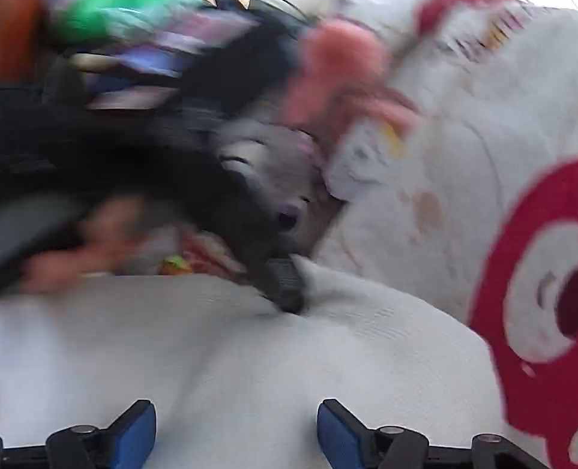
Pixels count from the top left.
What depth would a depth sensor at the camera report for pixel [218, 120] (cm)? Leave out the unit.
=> 16.7
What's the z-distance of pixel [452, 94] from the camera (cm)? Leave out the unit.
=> 44.0
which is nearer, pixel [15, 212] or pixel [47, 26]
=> pixel [15, 212]
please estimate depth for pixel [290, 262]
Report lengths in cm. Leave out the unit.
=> 20.5
